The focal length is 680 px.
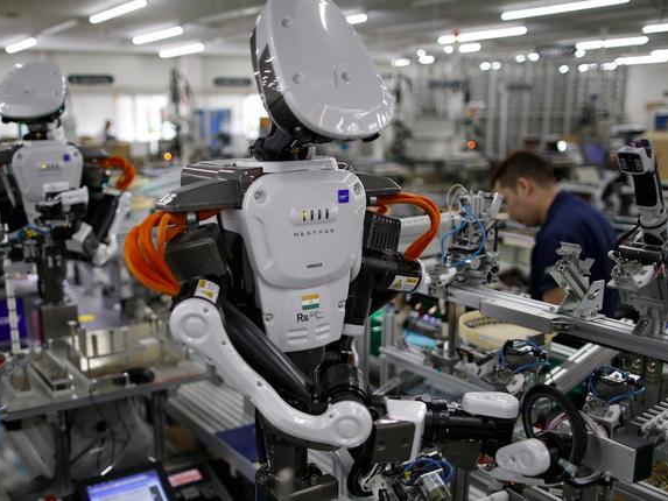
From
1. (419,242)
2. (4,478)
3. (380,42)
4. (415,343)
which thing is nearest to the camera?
(4,478)

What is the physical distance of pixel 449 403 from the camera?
2.27 meters

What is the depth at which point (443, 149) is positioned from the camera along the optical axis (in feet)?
42.5

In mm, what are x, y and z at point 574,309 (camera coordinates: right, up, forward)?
(830, -204, 2389)

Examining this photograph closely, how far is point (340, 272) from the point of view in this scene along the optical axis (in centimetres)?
222

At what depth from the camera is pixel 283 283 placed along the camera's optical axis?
211cm

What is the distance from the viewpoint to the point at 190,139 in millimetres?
11485

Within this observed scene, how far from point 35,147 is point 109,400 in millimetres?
1672

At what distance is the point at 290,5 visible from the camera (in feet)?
7.00

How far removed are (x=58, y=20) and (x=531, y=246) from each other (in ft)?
34.0

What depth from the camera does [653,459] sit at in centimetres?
205

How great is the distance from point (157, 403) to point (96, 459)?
496 millimetres

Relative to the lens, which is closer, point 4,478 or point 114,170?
point 4,478

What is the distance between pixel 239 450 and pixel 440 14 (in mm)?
10240

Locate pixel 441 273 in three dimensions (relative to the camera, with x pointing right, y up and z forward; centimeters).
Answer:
(44, -9, 280)

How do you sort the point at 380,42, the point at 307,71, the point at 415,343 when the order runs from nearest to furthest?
the point at 307,71, the point at 415,343, the point at 380,42

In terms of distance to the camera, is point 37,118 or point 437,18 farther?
point 437,18

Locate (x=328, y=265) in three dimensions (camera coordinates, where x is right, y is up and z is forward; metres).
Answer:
(-0.02, -0.05, 2.16)

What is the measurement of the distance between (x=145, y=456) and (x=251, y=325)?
2.22m

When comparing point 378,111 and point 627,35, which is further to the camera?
point 627,35

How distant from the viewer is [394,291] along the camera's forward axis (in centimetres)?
246

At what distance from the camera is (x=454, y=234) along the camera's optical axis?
2.90m

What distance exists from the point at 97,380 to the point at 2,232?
1.12 m
